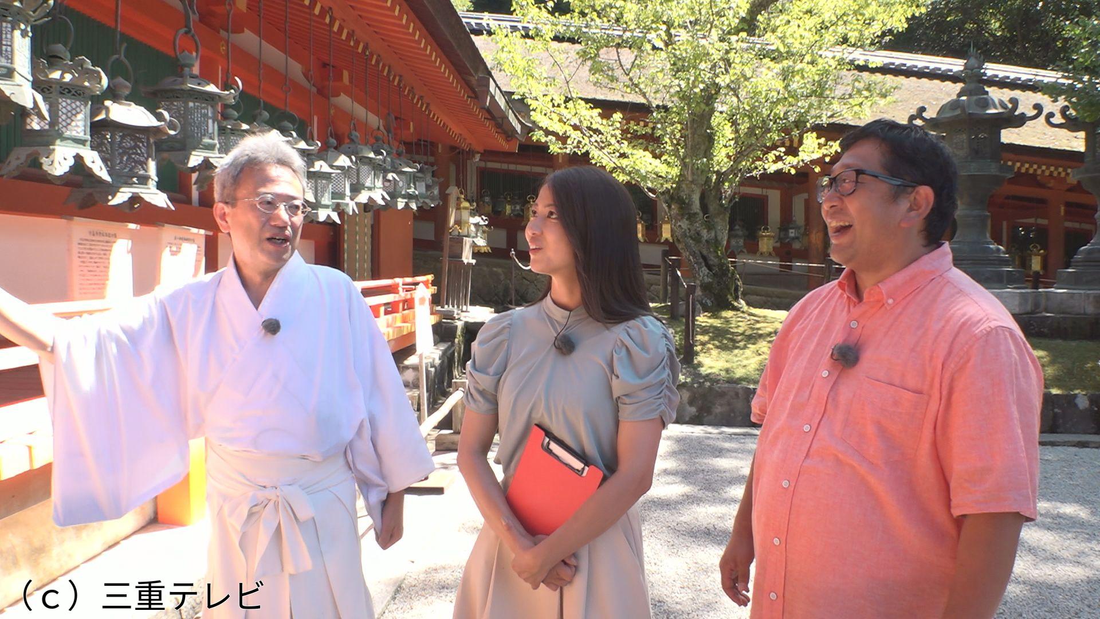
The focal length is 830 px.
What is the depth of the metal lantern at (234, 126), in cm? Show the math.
Edge pixels: (225, 105), (225, 155)
Physical size ~ 27.5 cm
Apparent size = 155 - 105 = 50 px
Depth = focal length * physical size / apparent size = 830 * 27.5 / 50 = 456.5 cm
